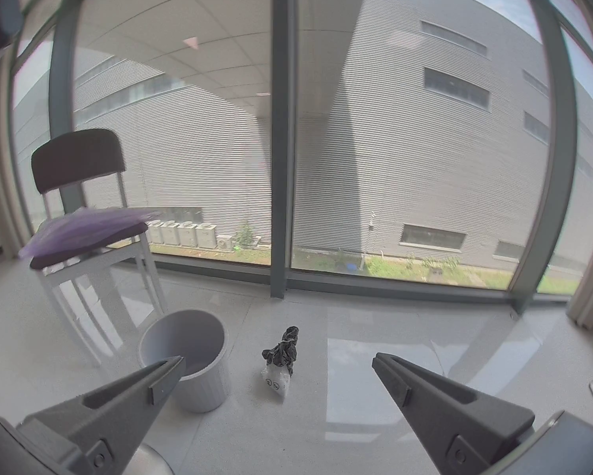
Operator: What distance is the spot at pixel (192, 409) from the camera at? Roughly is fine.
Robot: 39 cm
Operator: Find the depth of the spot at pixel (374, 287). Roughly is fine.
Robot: 95 cm
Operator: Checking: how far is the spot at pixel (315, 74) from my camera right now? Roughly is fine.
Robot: 70 cm
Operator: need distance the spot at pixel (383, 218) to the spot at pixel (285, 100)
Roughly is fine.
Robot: 63 cm
